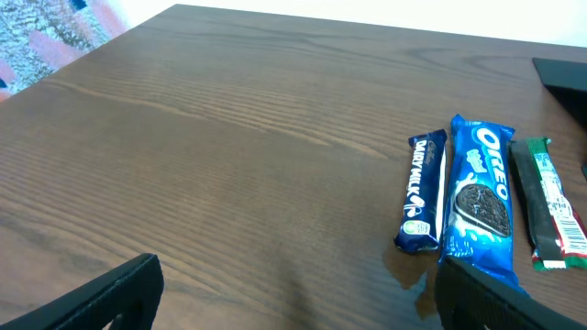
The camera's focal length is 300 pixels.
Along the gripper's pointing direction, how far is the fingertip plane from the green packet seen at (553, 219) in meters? 0.116 m
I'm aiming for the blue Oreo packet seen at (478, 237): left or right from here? right
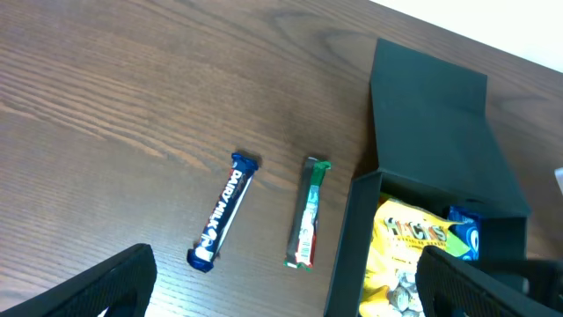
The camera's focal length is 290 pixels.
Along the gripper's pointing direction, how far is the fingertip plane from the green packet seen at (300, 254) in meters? 0.185 m
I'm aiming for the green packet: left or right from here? right
